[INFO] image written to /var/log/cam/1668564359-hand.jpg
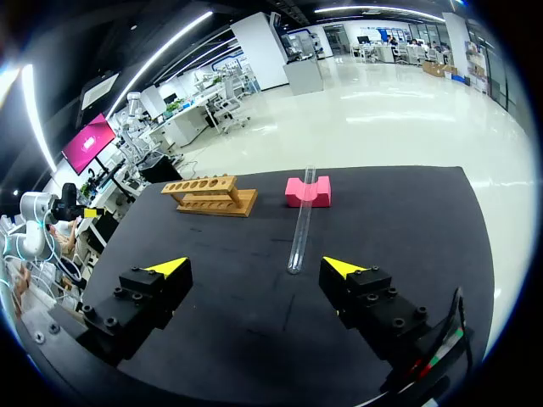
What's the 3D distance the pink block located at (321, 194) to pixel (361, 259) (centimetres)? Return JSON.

{"value_cm": 13}

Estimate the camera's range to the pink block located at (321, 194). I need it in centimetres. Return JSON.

{"value_cm": 29}

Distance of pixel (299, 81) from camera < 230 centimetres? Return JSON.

{"value": false}

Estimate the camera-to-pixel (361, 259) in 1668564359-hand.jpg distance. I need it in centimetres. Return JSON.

{"value_cm": 22}

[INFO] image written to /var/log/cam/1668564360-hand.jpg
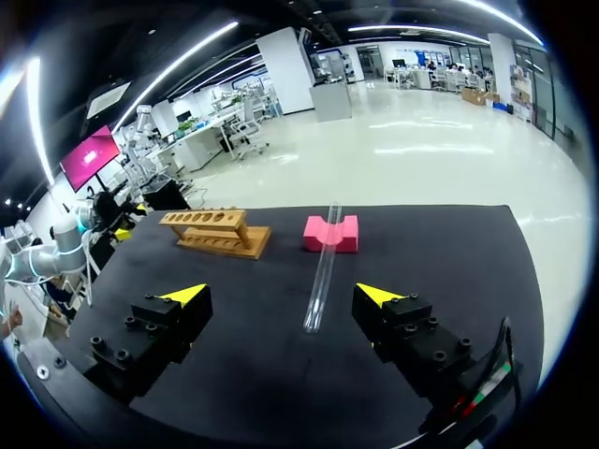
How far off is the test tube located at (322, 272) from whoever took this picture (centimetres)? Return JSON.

{"value_cm": 27}

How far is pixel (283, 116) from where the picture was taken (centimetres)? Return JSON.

{"value_cm": 492}

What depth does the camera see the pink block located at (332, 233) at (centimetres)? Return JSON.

{"value_cm": 30}

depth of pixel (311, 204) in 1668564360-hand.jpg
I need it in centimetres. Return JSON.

{"value_cm": 174}

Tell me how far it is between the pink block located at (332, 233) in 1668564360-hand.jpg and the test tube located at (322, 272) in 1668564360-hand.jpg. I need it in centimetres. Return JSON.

{"value_cm": 6}

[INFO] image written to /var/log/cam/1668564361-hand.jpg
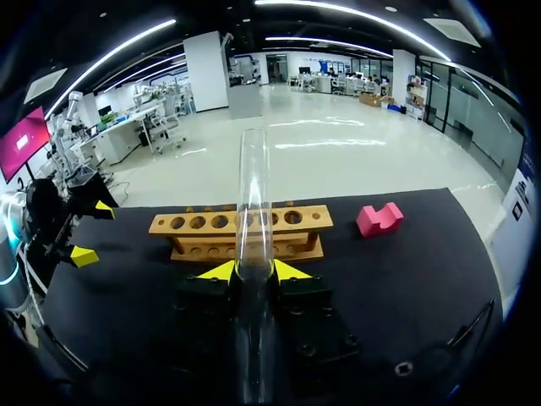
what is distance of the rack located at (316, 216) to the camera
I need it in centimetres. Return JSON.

{"value_cm": 21}

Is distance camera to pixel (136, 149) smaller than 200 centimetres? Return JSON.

{"value": false}

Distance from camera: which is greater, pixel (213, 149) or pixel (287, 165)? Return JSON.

{"value": "pixel (213, 149)"}

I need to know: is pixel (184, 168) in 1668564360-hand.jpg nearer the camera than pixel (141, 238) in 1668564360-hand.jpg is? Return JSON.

{"value": false}

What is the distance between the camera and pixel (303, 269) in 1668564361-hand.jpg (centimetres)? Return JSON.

{"value_cm": 24}

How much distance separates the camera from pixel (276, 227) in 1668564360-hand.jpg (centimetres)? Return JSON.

{"value_cm": 38}

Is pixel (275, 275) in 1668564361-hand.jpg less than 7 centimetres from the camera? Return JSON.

{"value": false}

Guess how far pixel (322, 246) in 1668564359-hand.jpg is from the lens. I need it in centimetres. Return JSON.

{"value_cm": 26}

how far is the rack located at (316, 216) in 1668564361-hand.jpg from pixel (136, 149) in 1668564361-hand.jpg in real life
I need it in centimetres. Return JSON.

{"value_cm": 409}

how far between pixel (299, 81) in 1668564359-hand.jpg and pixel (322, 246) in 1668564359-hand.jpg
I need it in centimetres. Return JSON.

{"value_cm": 379}

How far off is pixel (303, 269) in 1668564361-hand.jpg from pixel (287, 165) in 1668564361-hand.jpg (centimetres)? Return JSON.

{"value_cm": 184}

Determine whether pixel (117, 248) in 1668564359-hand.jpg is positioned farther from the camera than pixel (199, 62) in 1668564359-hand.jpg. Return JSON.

{"value": false}

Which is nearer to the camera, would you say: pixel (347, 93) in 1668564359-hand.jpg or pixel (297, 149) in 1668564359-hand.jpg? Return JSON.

{"value": "pixel (297, 149) in 1668564359-hand.jpg"}

